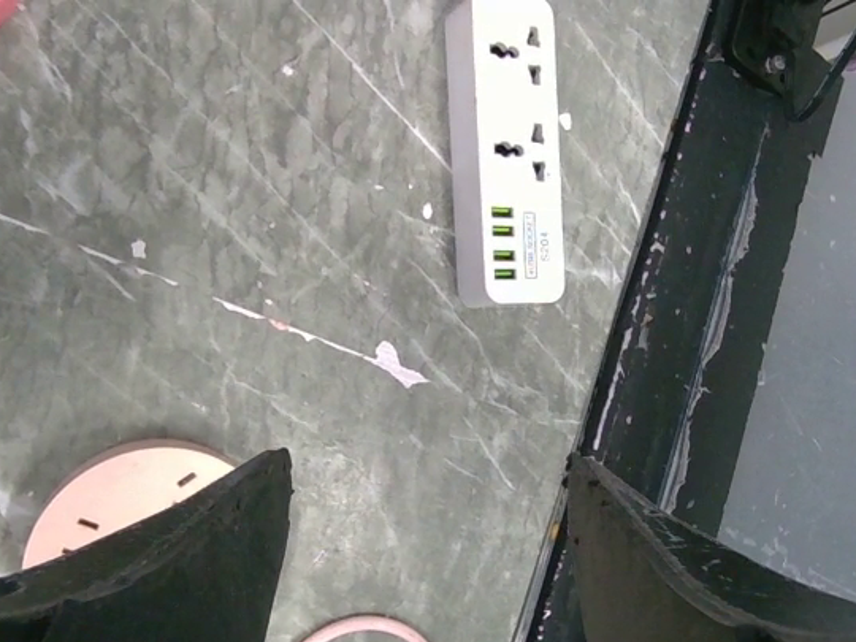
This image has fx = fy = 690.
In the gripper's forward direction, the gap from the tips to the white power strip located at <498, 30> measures twenty-eight centimetres.
